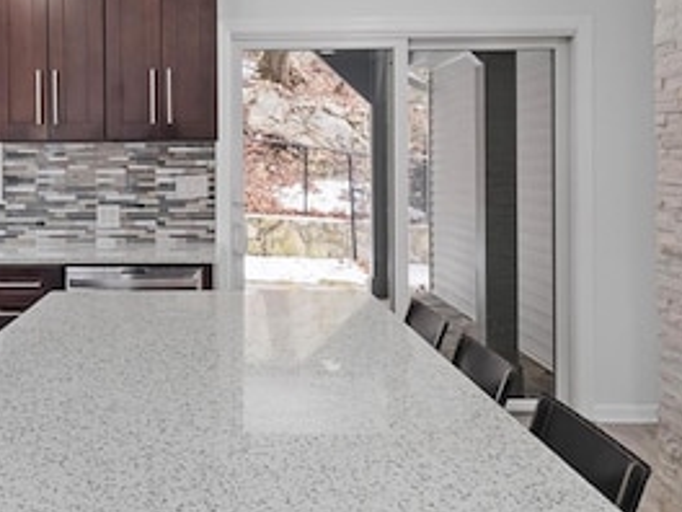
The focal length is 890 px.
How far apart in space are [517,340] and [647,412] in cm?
70

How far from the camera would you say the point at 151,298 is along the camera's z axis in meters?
2.53

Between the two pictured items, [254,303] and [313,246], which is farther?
[313,246]

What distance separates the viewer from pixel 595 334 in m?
4.82

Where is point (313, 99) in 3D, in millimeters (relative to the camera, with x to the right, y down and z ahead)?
(-150, -825, 4627)

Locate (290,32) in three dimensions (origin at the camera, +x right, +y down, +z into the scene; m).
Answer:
(-0.26, -1.14, 4.45)

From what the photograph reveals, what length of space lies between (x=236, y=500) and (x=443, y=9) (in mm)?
3859

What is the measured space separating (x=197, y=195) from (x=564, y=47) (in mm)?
2058

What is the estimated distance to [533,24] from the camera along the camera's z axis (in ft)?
15.2

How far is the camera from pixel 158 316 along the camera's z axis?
225 cm

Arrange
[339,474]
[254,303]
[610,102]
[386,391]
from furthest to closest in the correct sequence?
1. [610,102]
2. [254,303]
3. [386,391]
4. [339,474]

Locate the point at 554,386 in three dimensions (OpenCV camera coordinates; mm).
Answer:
(1093, 668, 5005)

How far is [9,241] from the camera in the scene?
4303 millimetres

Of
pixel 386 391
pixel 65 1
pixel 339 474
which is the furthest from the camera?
pixel 65 1

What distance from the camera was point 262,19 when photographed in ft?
14.5

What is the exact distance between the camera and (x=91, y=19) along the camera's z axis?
391 centimetres

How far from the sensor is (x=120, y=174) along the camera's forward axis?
172 inches

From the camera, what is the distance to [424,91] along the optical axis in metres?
4.75

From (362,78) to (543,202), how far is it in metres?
1.16

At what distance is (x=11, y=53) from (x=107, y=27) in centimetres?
47

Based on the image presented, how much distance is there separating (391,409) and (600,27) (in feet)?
12.1

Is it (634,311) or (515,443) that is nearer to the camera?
(515,443)
